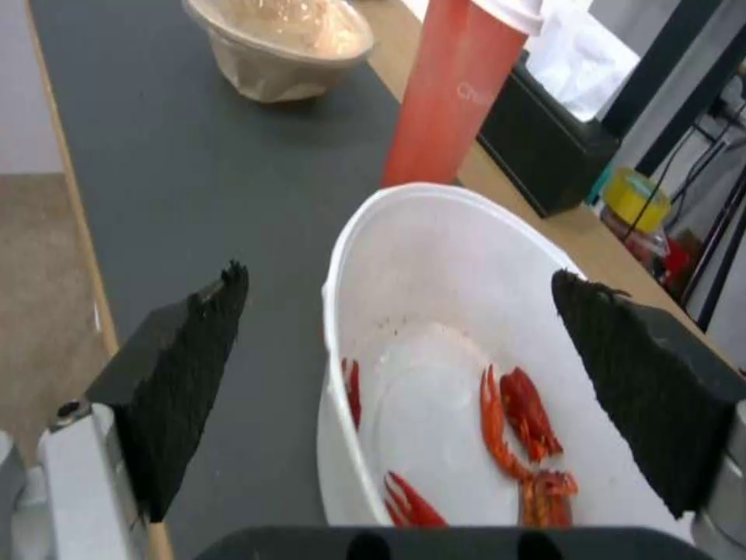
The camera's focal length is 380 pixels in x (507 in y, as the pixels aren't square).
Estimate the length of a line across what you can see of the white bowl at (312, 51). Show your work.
Actual size ≈ 16.5 cm
Edge pixels: (214, 51), (369, 51)
Size in the image = 369 - 214 = 155 px
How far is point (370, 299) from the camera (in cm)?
27.4
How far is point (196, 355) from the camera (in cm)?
9.2
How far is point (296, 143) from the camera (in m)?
0.400
